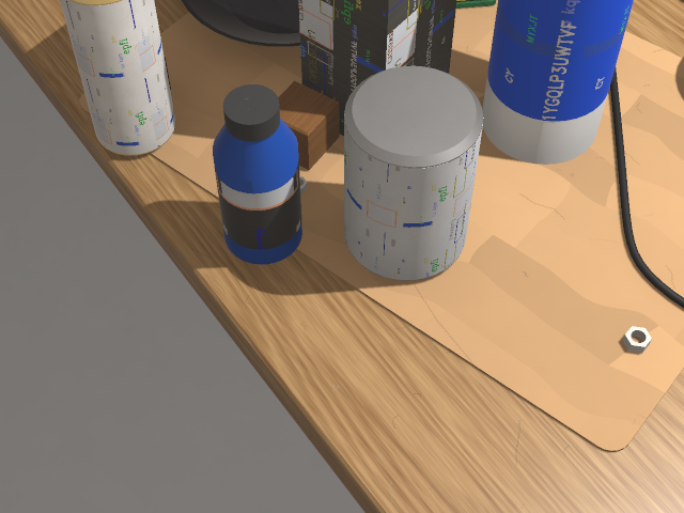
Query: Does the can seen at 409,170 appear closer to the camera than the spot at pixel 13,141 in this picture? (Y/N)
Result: Y
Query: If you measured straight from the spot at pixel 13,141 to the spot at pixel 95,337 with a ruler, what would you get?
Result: 39.8 cm
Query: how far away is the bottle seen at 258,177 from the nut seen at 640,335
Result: 23.4 cm
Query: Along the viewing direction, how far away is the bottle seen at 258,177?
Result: 59.3 cm
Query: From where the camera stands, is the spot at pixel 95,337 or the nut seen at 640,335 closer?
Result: The nut seen at 640,335
